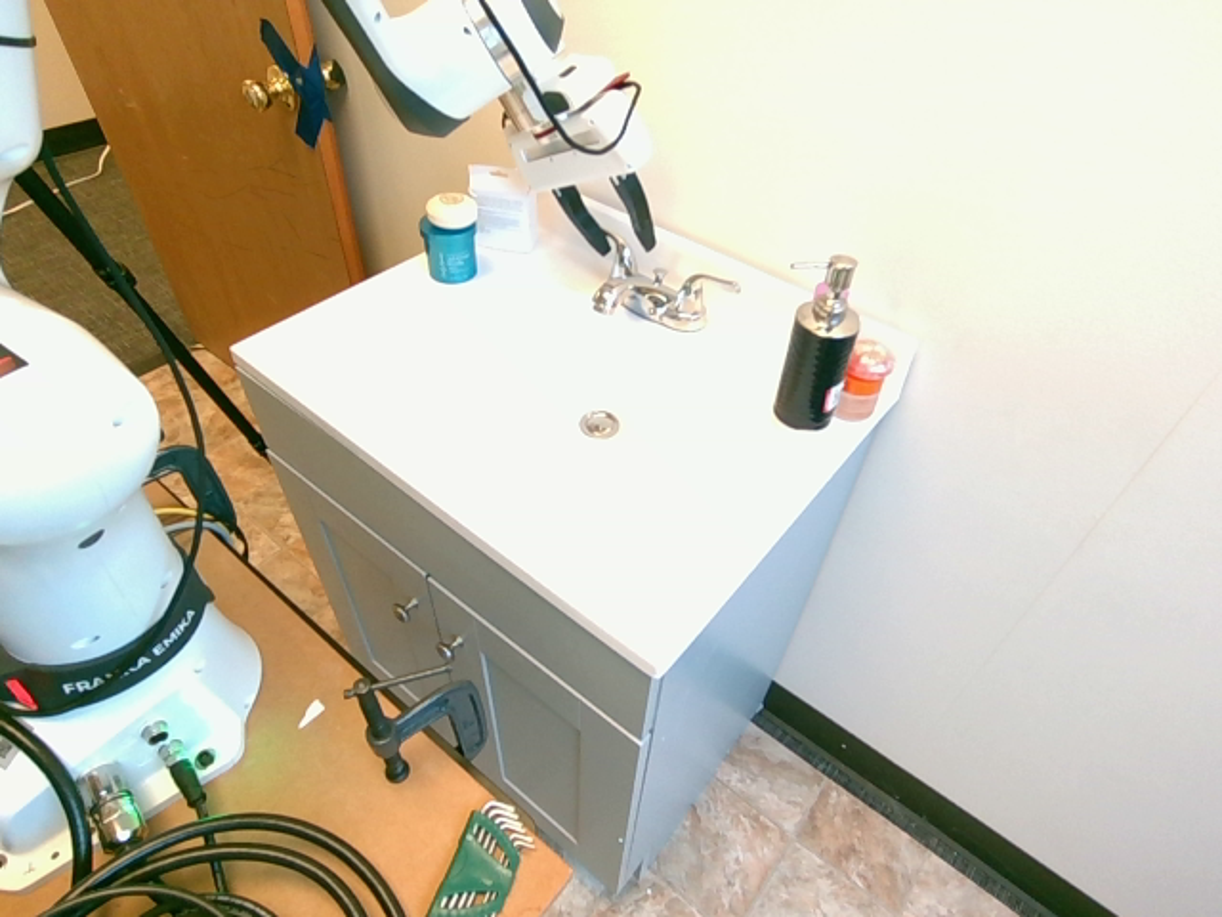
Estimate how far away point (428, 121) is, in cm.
69.5
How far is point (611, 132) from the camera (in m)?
0.75
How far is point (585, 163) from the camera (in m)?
0.81
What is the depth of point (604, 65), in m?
0.75
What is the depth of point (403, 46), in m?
0.65
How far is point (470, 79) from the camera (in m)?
0.68
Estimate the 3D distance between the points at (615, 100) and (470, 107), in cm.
14.5
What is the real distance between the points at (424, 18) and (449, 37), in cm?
3.0
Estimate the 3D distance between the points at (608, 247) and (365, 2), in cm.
39.5
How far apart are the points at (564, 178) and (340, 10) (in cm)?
31.1
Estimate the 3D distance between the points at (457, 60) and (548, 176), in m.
0.22
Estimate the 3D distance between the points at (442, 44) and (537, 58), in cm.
8.5
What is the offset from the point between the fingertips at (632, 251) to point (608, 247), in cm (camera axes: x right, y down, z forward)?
-3.0, -1.2, 2.7
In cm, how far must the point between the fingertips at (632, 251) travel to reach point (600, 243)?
4.6
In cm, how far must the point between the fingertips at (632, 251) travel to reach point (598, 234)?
5.1
